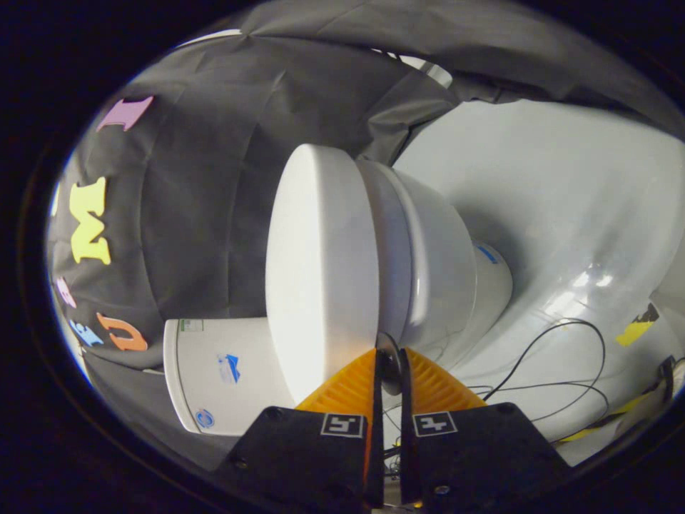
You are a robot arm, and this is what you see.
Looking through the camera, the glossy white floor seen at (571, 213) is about 28.9 centimeters away.
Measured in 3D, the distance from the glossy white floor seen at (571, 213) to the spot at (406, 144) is 68.9 centimeters.
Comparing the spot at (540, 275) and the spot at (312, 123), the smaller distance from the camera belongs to the spot at (540, 275).
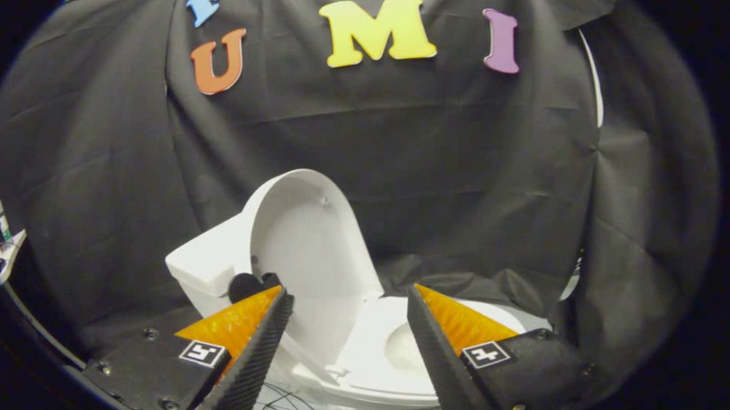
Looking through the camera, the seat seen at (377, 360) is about 42.8 centimeters away.
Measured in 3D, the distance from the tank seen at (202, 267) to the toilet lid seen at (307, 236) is 22.7 centimeters.
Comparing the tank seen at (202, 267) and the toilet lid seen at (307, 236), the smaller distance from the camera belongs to the tank.
